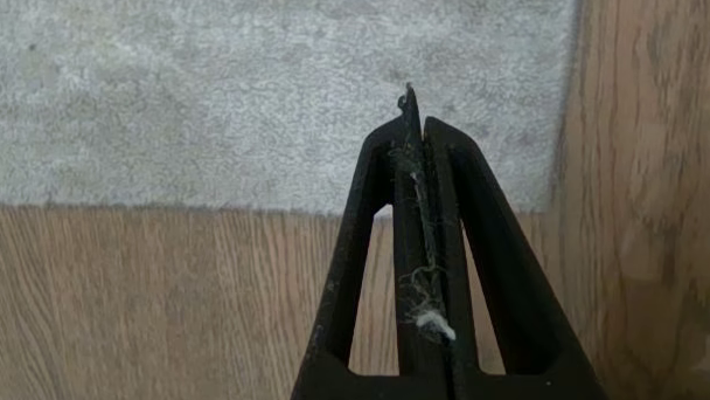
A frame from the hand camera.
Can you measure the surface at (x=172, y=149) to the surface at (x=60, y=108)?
about 3.0 inches

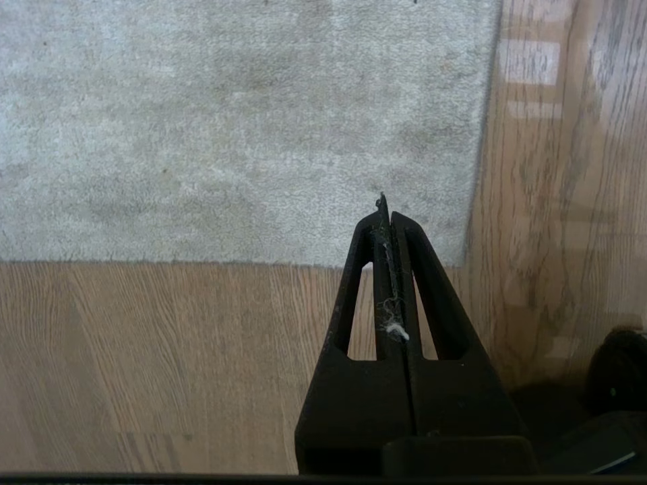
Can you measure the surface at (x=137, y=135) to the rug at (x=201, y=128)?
about 2.8 inches

